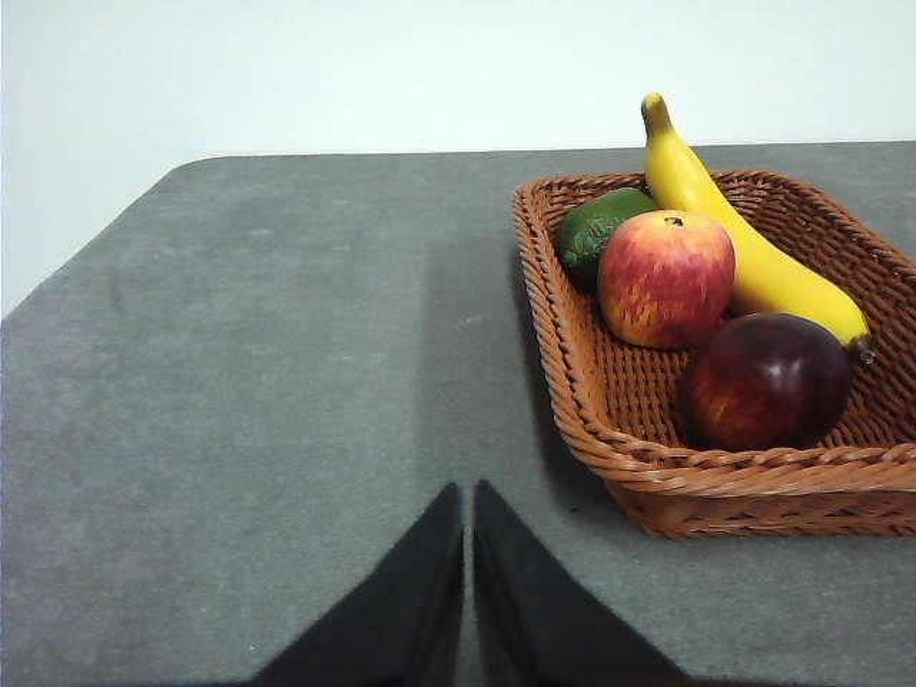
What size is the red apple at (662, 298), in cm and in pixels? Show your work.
Physical size: about 7.1 cm
Edges: (656, 347), (673, 211)
Size in the image = sqrt((673 - 656)^2 + (347 - 211)^2) = 137 px
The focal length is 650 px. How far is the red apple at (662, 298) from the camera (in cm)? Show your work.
Distance = focal length * physical size / size in the image = 650 * 7.1 / 137 = 33.7 cm
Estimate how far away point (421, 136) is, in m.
0.69
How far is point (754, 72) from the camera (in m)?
0.67
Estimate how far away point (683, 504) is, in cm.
23.3
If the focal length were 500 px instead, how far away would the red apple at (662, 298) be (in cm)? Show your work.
Distance = focal length * physical size / size in the image = 500 * 7.1 / 137 = 25.9 cm
